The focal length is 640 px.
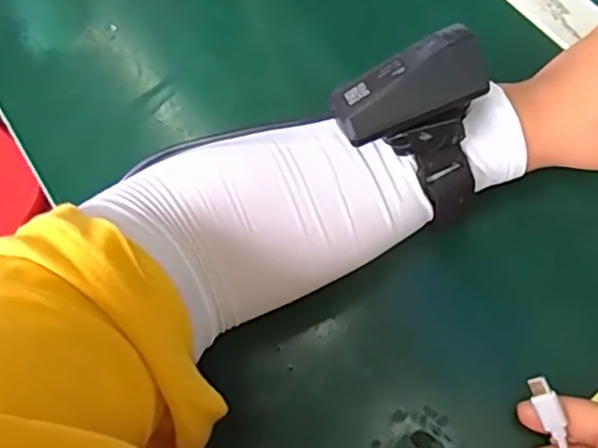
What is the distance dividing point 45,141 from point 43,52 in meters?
0.07

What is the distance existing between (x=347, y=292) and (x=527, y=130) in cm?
12.3

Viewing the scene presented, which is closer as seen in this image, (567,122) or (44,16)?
(567,122)

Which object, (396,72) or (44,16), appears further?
(44,16)

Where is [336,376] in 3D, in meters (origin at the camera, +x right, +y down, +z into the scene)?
(0.020, 0.076, 0.334)

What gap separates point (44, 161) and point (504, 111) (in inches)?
10.80

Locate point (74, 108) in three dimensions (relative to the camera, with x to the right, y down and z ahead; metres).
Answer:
(-0.140, -0.075, 0.425)

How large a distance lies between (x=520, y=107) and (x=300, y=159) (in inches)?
4.43

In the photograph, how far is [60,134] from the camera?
418mm

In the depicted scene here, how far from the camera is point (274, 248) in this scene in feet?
0.98

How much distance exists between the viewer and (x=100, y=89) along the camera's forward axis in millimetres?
430

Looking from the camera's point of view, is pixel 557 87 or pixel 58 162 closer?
pixel 557 87

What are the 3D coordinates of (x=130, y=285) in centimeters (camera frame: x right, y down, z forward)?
(-6.0, 2.1, 24.7)

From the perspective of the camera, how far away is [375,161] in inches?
11.96

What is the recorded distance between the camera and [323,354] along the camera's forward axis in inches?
13.13

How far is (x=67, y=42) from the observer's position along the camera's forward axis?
441 millimetres

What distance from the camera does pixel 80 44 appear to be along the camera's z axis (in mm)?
439

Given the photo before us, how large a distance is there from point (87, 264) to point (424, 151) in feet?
0.49

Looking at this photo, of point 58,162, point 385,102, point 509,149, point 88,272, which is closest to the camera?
point 88,272

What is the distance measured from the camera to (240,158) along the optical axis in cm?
30.0

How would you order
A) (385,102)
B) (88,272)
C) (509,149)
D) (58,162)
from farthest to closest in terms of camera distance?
(58,162)
(509,149)
(385,102)
(88,272)

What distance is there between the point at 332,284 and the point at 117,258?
0.392ft

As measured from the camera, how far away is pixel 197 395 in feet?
0.88
